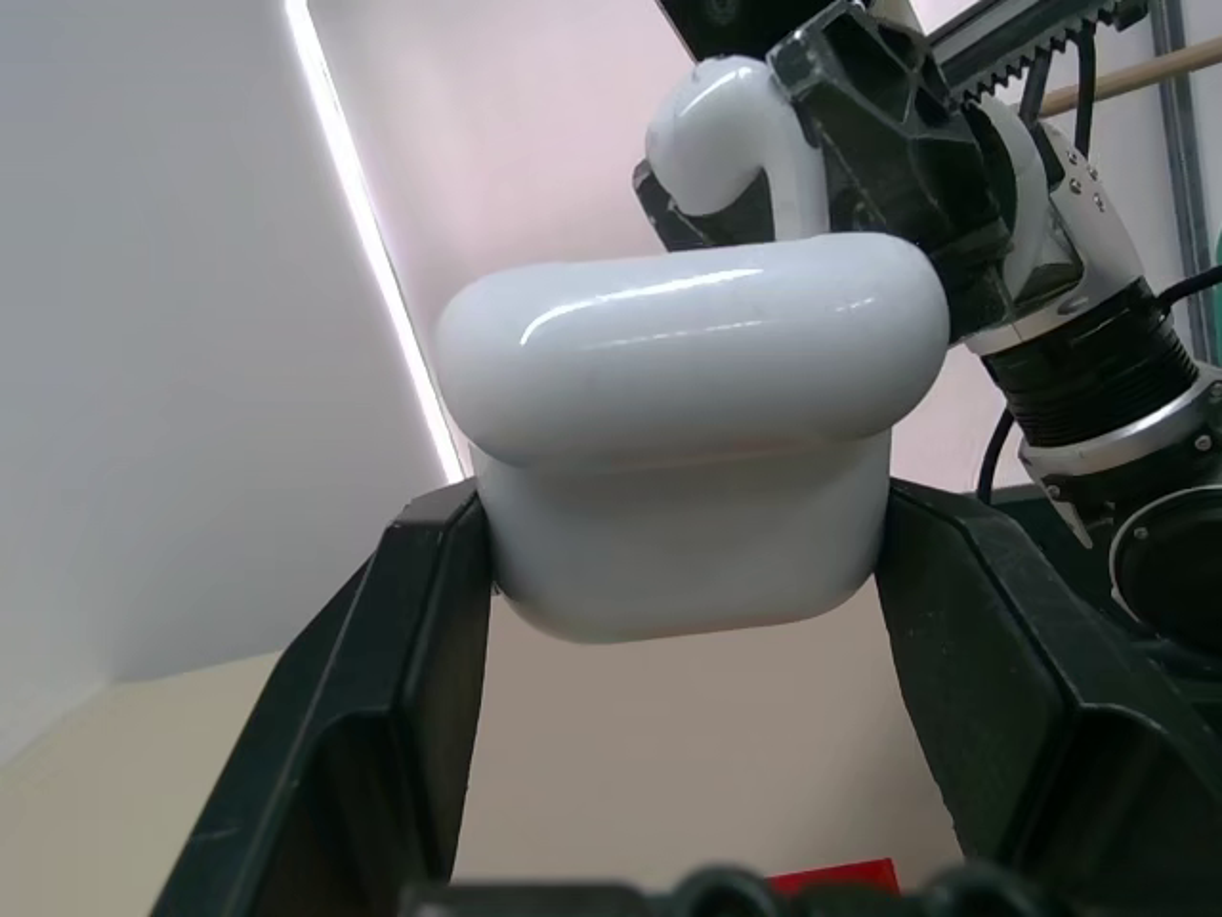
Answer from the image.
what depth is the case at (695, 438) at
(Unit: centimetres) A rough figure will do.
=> 7
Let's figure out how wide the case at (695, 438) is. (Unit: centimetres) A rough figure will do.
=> 5
